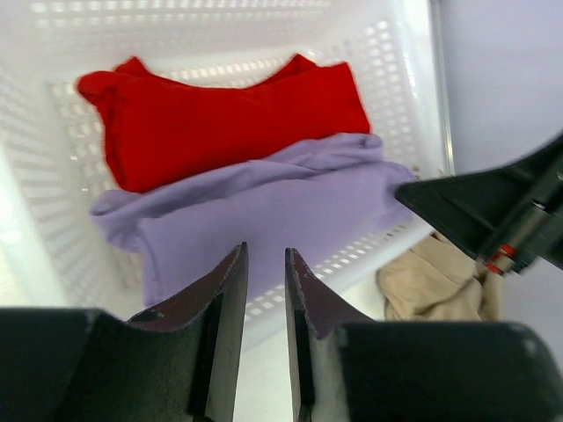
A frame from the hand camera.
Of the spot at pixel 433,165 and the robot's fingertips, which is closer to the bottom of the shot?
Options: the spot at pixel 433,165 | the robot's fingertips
the robot's fingertips
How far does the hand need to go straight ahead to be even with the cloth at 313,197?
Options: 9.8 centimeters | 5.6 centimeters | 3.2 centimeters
9.8 centimeters
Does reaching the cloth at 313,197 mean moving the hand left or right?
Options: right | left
right
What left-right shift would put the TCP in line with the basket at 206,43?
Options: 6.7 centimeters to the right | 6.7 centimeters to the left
6.7 centimeters to the left
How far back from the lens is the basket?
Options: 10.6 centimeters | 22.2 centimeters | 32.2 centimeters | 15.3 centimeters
32.2 centimeters
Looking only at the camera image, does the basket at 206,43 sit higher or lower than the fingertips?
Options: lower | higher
higher
